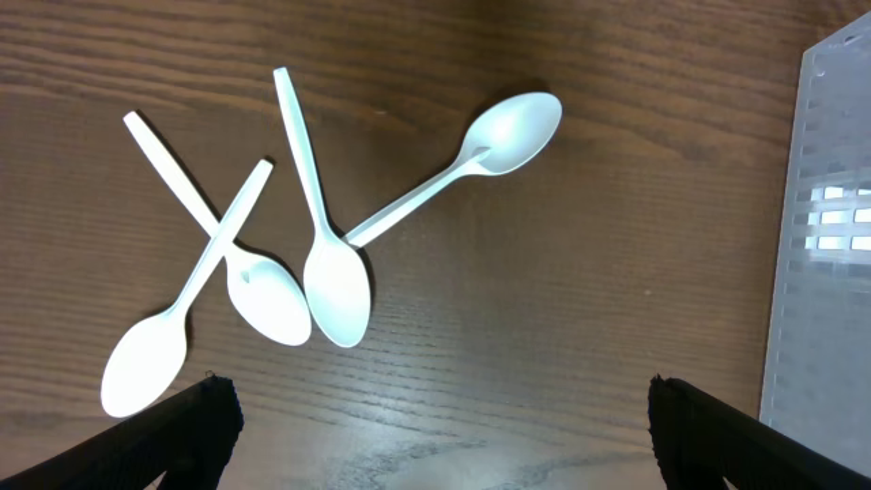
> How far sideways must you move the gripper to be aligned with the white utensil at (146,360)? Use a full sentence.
To line the gripper up with the white utensil at (146,360), it needs to move 17 centimeters to the left.
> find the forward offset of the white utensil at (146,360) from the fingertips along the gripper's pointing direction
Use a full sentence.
Along the tool axis, the white utensil at (146,360) sits beyond the tool tip by 13 centimeters.
